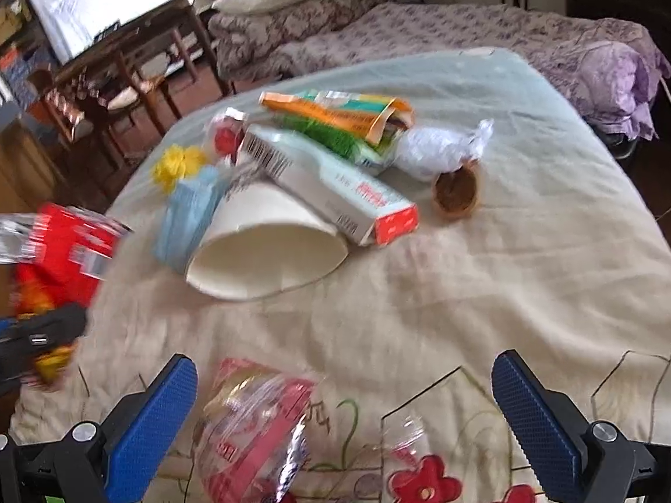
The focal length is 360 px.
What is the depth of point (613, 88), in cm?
44.2
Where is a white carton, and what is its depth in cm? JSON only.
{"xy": [333, 190], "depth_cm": 18.2}
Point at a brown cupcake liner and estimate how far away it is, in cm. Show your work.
Pixel: (456, 190)
Opposite edges: (435, 202), (477, 184)
Size in the image = sqrt((477 - 435)^2 + (202 - 184)^2) = 46 px
Actual size: about 2.7 cm
Distance = focal length * actual size / size in the image = 360 * 2.7 / 46 = 21.1 cm
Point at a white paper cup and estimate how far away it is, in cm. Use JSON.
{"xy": [268, 248], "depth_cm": 18.5}
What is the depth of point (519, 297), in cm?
15.6
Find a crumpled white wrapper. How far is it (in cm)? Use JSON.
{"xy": [438, 149], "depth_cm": 20.8}
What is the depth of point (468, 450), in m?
0.121
